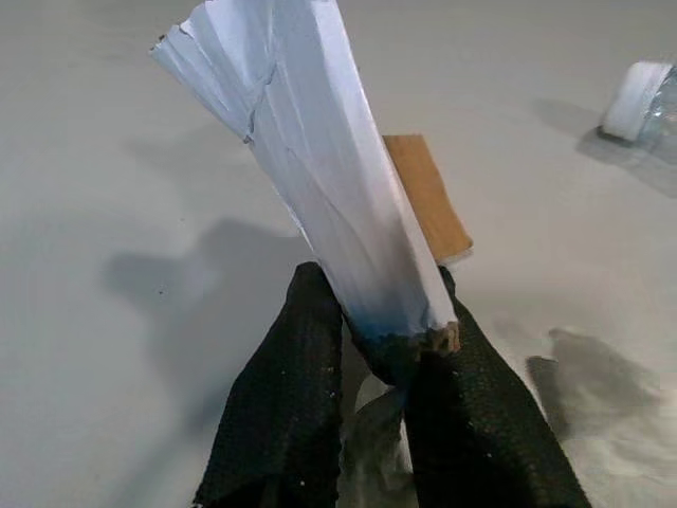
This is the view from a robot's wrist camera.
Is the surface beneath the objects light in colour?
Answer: Yes, it is light.
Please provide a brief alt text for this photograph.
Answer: Dark gripper holding a creased white object
camera-to-spot at (58, 476) minus camera-to-spot at (336, 80) (cm)? Leave out the unit.
Answer: 2.5
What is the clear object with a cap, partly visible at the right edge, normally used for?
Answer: Holding liquids
